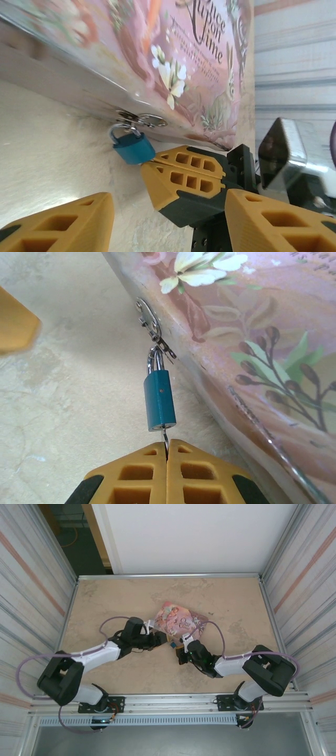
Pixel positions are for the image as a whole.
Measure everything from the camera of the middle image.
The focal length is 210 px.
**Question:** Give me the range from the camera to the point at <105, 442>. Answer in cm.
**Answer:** 14.4 centimeters, roughly.

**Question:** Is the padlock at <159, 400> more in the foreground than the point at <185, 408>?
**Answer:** yes

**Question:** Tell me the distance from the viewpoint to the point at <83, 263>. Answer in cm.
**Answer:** It's roughly 27.4 centimeters from the lens.

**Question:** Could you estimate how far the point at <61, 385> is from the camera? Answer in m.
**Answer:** The point at <61, 385> sits about 0.182 meters away.

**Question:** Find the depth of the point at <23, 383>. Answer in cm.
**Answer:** Approximately 19.7 centimeters.

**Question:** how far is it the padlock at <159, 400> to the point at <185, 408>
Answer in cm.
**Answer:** I get 5.6 centimeters.

